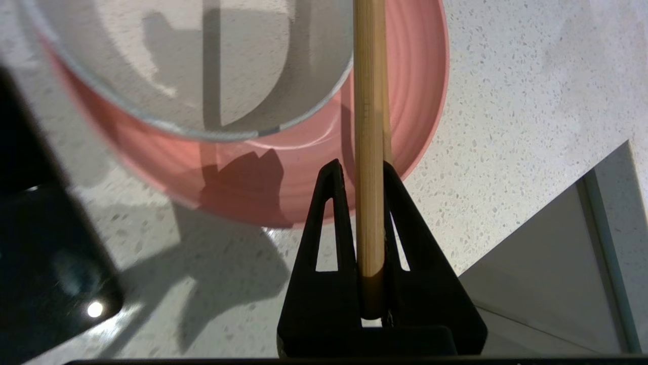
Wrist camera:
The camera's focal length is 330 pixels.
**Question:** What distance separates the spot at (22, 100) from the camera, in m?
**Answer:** 0.14

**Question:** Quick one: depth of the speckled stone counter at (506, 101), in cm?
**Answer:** 26

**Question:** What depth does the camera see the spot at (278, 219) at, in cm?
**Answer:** 16

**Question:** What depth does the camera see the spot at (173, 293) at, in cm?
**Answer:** 15

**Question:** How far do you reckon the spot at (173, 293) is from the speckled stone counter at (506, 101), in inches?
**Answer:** 11

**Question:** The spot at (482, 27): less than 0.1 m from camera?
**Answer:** no

